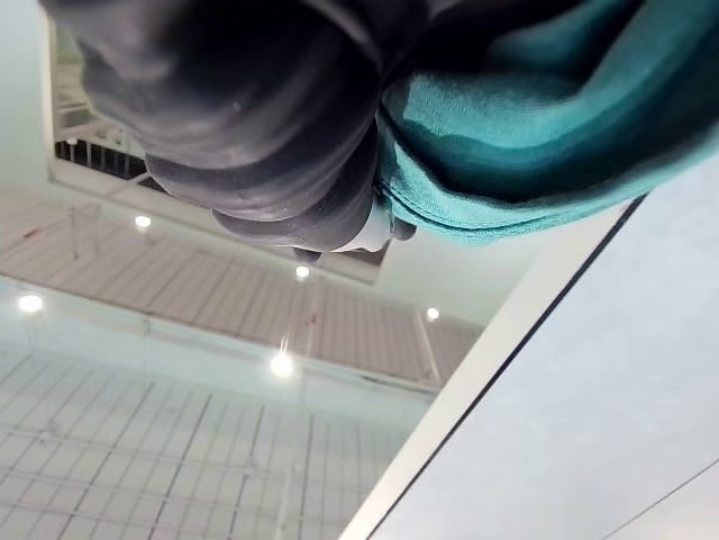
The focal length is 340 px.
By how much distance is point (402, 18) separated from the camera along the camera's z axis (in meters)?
0.067

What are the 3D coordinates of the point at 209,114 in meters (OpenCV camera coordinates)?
(-0.019, -0.023, 0.046)

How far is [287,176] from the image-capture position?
0.215 ft

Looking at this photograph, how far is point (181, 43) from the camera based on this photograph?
4.1cm

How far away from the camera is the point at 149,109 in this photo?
0.152 ft

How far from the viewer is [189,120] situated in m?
0.047

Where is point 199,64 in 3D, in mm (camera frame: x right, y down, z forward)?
(-19, -27, 42)

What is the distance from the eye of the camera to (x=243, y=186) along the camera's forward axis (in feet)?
0.219

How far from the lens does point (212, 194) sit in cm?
6.9

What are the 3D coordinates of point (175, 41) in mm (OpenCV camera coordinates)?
(-21, -29, 40)

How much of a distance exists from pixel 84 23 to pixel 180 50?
12mm

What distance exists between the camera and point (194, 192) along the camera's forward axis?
0.071 metres

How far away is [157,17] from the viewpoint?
1.48 inches

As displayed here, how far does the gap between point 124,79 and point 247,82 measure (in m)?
0.017
